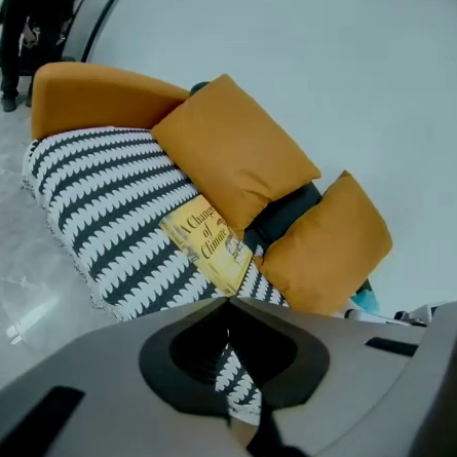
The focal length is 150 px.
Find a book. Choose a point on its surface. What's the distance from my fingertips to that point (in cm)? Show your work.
Where the fingertips would meet: at (235, 294), depth ≈ 11.0 cm
Book: at (208, 241), depth ≈ 36.0 cm
Forward = object depth − fingertip depth = 36.0 − 11.0 = 25.0 cm
Right of the fingertips ≈ -4.5 cm
Down from the fingertips ≈ -0.8 cm
Distance = √(forward² + right² + down²) = √(25.0² + (-4.5)² + (-0.8)²) = 25.4 cm
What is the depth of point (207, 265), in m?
0.327
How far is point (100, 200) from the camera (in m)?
0.266
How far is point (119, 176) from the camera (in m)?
0.319
